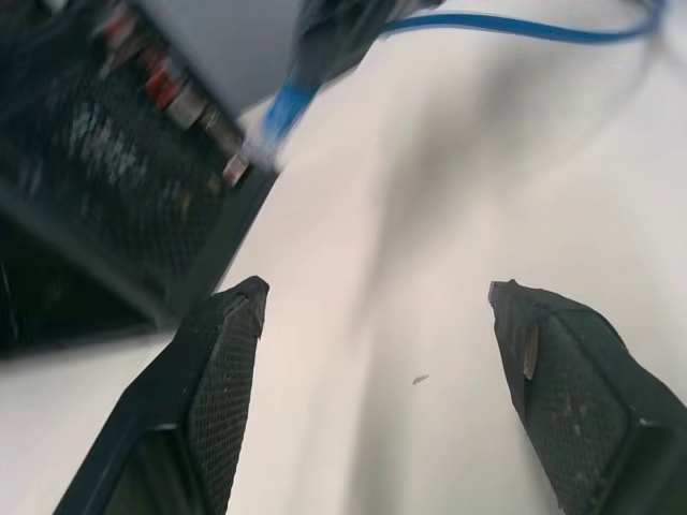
point (421, 164) range from camera: 26.2 centimeters
sensor-to-point (165, 240) distance: 28.3 centimeters
point (538, 71) z-depth: 25.9 centimeters
point (421, 164) ↔ point (331, 442) distance: 17.3 centimeters
measured distance point (485, 106) to point (165, 240): 22.6 centimeters
depth to point (331, 442): 15.9 centimeters
